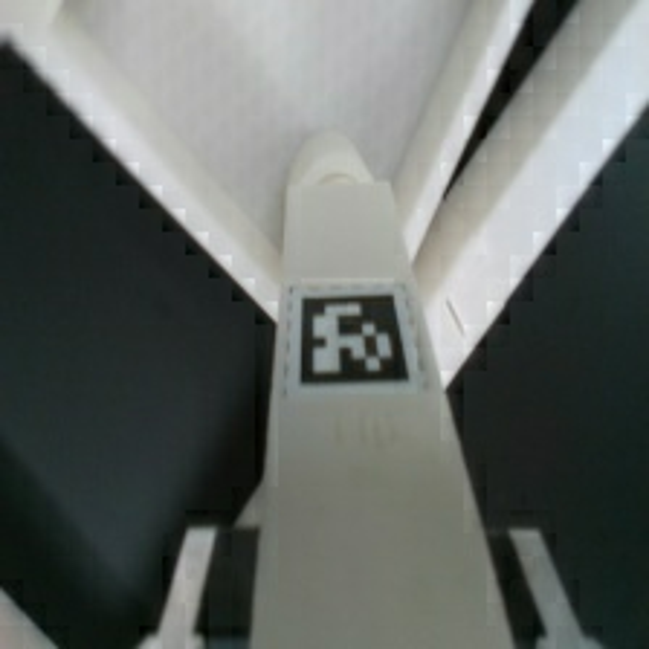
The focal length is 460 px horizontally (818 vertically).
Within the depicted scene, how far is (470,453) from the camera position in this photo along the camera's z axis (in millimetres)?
218

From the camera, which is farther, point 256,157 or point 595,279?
point 595,279

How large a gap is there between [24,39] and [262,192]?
8.0 cm

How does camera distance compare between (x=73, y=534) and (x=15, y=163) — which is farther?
(x=73, y=534)

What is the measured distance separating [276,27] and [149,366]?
0.09 meters

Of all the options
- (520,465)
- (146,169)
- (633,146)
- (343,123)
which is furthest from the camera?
(520,465)

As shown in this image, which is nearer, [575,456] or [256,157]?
[256,157]

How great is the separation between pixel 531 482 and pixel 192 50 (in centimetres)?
19.0

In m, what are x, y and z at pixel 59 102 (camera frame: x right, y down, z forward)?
(-0.095, -0.043, 0.161)

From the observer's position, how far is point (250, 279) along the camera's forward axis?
16.4 centimetres

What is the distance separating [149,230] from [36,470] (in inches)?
3.04

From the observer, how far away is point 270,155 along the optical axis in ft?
0.57

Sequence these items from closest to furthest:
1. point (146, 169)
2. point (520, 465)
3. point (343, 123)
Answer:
1. point (146, 169)
2. point (343, 123)
3. point (520, 465)

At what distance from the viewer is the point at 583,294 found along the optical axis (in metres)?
0.21

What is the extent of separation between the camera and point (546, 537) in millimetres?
237

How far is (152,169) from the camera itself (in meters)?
0.15

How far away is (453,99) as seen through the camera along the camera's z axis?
0.17 meters

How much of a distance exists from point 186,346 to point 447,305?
10.4 centimetres

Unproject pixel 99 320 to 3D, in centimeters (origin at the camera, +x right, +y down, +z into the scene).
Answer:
(-9.0, 0.0, 18.1)

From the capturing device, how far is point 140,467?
0.20m

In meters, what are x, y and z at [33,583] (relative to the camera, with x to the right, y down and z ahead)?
(-0.130, 0.066, 0.202)

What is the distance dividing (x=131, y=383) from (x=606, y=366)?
21.5 cm

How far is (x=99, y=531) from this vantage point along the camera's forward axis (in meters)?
0.20
